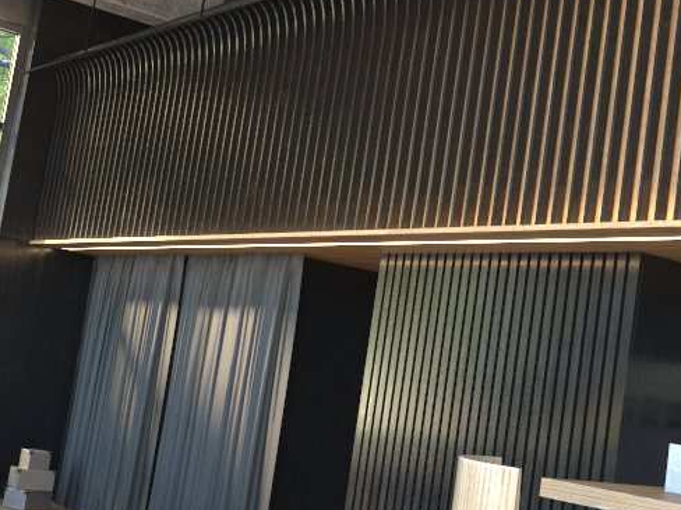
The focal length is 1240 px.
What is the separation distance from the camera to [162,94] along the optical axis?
889cm

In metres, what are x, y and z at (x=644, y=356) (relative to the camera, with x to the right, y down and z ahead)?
(1.39, 0.47, 5.58)

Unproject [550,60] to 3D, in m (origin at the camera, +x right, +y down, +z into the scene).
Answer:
(0.96, -0.90, 5.62)

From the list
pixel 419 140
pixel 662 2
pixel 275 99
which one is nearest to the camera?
pixel 662 2

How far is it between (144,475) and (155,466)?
0.36 ft

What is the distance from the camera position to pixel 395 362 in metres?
6.96

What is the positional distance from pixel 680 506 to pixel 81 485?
735 centimetres

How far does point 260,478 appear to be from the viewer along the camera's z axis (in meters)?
7.86

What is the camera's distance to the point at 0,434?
33.6 ft

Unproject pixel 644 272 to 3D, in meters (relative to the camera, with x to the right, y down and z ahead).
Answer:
(1.39, 0.08, 5.59)

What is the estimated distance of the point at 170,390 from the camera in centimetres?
901

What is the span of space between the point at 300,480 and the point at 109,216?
8.31ft

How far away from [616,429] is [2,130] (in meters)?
6.55

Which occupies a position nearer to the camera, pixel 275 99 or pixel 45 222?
pixel 275 99

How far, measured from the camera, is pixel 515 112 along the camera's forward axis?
576 centimetres

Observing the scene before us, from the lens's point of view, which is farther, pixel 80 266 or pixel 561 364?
pixel 80 266

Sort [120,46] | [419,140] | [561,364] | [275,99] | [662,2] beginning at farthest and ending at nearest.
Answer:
[120,46] → [275,99] → [419,140] → [561,364] → [662,2]

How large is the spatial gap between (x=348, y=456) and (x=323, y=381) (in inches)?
21.7

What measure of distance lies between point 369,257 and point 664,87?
9.48ft

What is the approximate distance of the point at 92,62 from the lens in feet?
32.4

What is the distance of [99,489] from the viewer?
9.67m

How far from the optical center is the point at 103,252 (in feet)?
33.5

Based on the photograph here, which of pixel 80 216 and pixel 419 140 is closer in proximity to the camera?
pixel 419 140
